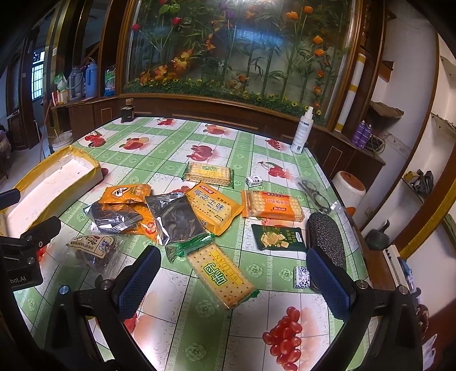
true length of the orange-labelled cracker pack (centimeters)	11.6
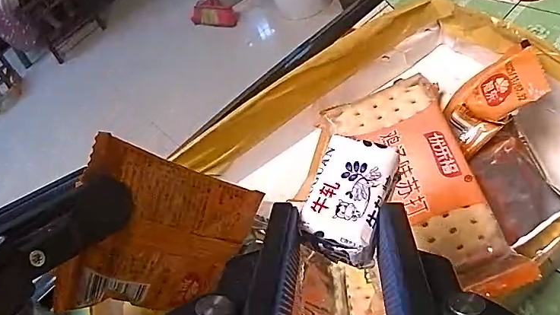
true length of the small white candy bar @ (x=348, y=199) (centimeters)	3.3
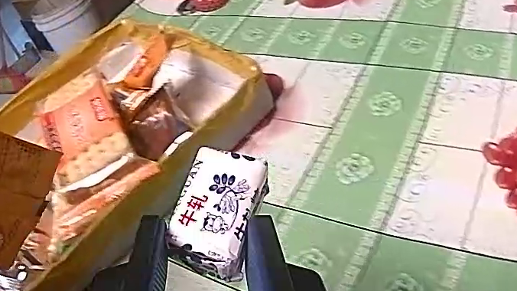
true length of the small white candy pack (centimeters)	3.2
